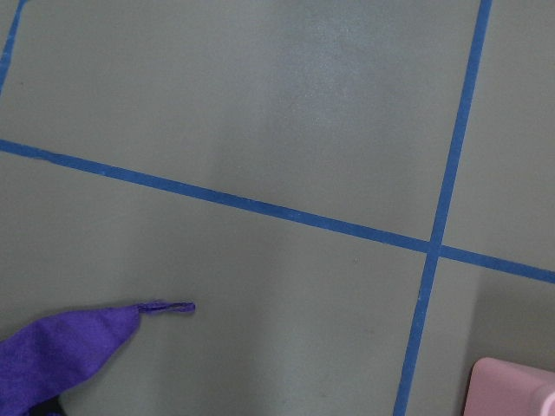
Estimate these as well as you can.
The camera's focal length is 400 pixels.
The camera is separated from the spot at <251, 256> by 335 mm.
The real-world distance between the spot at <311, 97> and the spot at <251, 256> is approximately 145 mm.
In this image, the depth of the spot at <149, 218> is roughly 338 mm.
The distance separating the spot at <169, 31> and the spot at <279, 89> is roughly 110 mm.
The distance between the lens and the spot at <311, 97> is 346 mm.
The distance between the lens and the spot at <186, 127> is 345 mm.
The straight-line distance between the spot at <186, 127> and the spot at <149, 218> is 84 mm.
